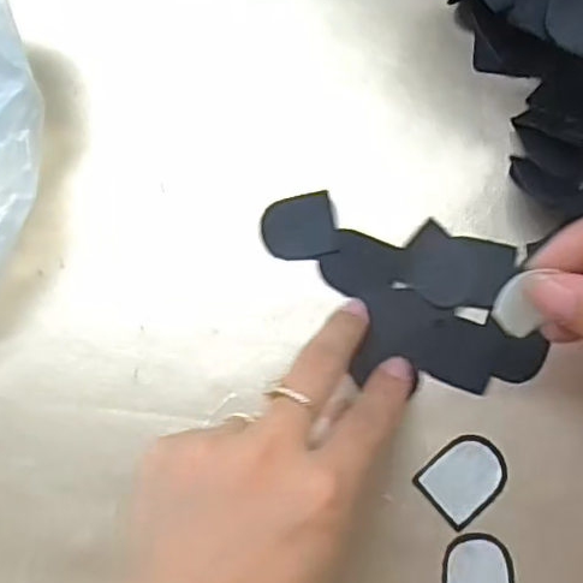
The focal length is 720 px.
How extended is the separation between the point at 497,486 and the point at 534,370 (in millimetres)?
49

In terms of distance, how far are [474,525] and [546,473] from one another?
3.7 centimetres

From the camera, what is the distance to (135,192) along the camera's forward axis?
1.085 ft

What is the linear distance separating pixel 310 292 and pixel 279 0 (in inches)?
5.54

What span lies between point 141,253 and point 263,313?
63 millimetres

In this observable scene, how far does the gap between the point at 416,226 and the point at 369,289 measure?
33mm

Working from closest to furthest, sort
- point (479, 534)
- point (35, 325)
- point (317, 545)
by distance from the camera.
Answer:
1. point (317, 545)
2. point (479, 534)
3. point (35, 325)

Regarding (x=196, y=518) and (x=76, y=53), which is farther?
(x=76, y=53)

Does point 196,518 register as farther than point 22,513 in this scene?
No

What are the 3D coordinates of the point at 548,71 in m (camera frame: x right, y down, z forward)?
(0.112, -0.095, 0.308)

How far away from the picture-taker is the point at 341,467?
0.773 ft

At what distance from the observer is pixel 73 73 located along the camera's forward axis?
338mm

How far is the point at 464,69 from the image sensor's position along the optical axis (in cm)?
31.7

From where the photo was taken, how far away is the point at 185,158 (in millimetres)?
332

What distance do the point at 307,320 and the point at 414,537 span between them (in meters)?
0.099

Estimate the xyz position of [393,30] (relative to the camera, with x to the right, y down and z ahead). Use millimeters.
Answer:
(47, -120, 328)

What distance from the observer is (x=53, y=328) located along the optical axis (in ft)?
1.054

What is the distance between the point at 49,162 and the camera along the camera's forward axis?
13.09 inches

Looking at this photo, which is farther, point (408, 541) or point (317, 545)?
point (408, 541)

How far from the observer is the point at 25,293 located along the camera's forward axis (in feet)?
1.066

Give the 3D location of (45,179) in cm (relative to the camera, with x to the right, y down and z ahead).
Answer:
(-11.2, -5.1, 33.2)

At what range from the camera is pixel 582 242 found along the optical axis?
22.4cm

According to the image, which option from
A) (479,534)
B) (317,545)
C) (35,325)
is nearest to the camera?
(317,545)
